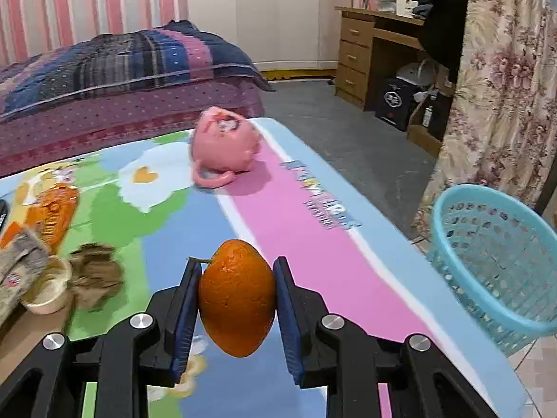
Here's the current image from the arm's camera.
The side of the image the small white cup must move toward to reach the pink teapot is the right.
The orange snack bag at column 51, row 211 is the target; the vertical direction the small white cup needs to travel in the image is up.
For the orange snack bag at column 51, row 211 to get to the pink teapot, it must be dragged across the image to the right.
